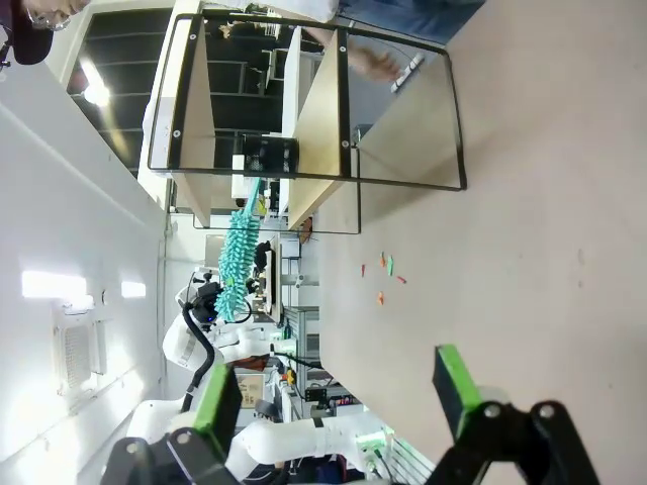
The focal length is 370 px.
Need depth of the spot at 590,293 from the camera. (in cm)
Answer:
23.8
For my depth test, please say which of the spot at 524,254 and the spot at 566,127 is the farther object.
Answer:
spot at 524,254
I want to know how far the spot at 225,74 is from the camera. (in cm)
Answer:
615.8
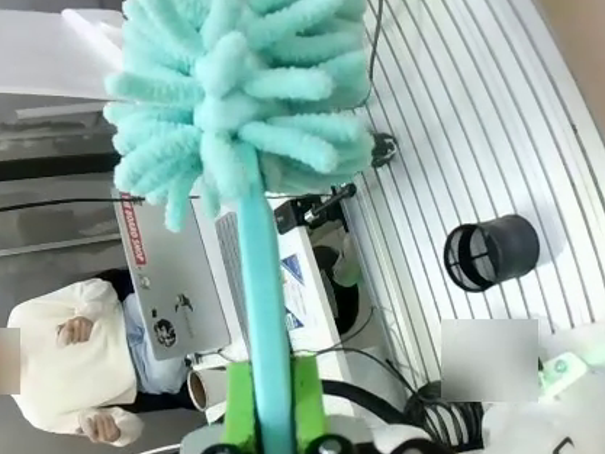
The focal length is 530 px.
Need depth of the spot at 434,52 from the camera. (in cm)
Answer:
69.6
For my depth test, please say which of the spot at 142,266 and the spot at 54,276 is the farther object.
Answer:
spot at 54,276
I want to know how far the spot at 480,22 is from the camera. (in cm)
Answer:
62.6
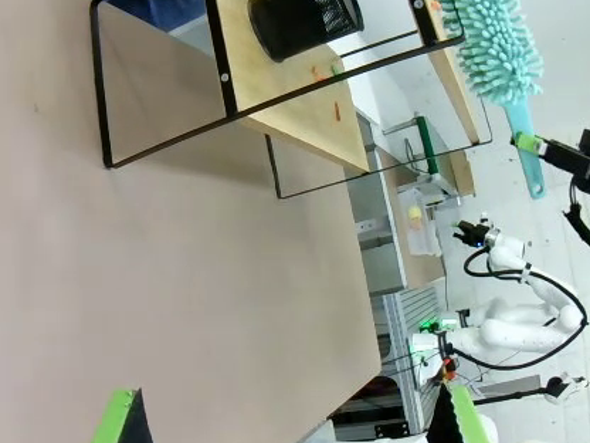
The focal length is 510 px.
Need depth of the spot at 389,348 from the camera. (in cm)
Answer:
214.9
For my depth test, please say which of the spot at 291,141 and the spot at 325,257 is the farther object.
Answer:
spot at 325,257
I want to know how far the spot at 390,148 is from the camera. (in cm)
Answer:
245.2
